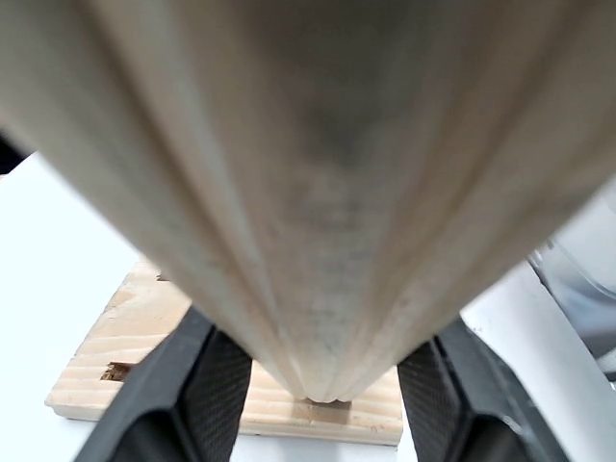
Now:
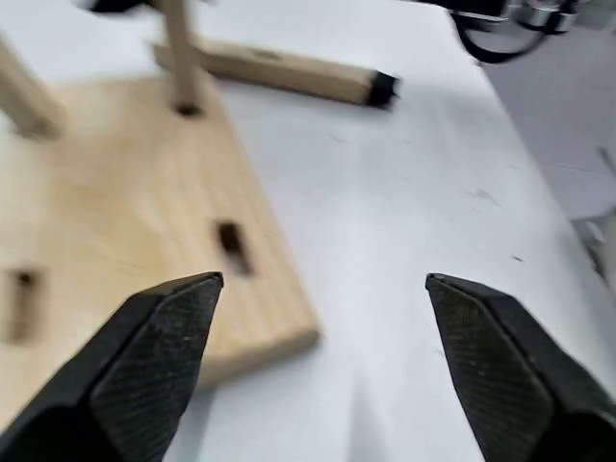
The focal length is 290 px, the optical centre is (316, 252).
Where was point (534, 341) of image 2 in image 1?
on the gripper
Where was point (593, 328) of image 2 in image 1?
[539, 319]
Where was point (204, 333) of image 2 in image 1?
on the gripper
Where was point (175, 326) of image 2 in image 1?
on the gripper
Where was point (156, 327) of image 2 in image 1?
on the gripper
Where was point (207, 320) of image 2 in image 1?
on the gripper
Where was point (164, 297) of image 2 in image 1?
on the gripper
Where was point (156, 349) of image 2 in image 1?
on the gripper
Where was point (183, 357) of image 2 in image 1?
on the gripper
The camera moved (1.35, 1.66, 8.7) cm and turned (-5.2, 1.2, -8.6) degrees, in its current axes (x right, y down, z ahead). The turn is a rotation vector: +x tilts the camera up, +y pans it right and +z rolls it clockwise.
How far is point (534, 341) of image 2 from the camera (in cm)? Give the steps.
Match in image 1: it moves with the camera, so can't triangulate
Depth ≈ 5.7 cm
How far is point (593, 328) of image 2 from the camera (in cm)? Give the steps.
Match in image 1: (539, 319)
Lens distortion: small
Corrected for the turn = (539, 319) rotated by (5.2, -1.2, 8.6) degrees = (515, 322)
Parallax in x = 515 - 593 = -78 px
Pixels from centre = 515 - 316 = 199 px
Depth = (focal length × move right - pixels from centre × move ahead) / parallax = (290 × 1.35 - 199 × 8.7) / (-78) = (391.5 - 1731.3) / (-78) = -1339.8 / (-78) = 17.2 cm
